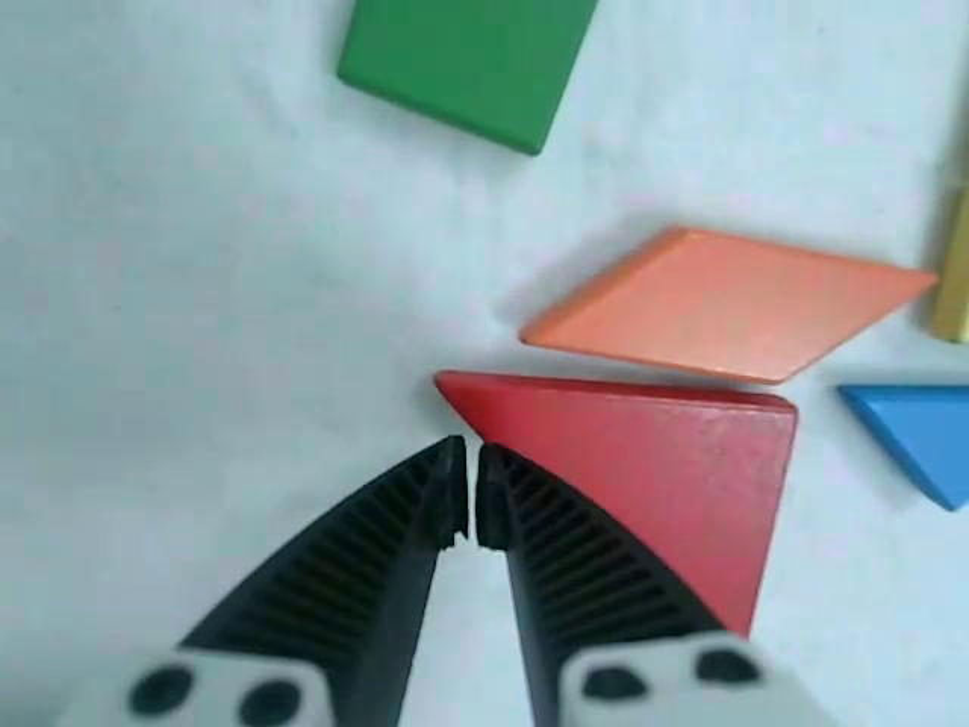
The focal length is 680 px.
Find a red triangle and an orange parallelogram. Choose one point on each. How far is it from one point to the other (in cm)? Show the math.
Red triangle: at (651, 462), depth ≈ 13.8 cm
Orange parallelogram: at (727, 303), depth ≈ 13.0 cm
Offset across the image ≈ 3.4 cm
Depth offset = 13.8 - 13.0 = 0.8 cm
Distance = √(offset across the image² + depth offset²) = √(3.4² + 0.8²) = 3.5 cm
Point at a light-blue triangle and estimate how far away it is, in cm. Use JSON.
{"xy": [916, 432], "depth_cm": 14.0}
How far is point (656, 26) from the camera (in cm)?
11.9
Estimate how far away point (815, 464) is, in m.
0.147
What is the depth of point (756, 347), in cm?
13.3
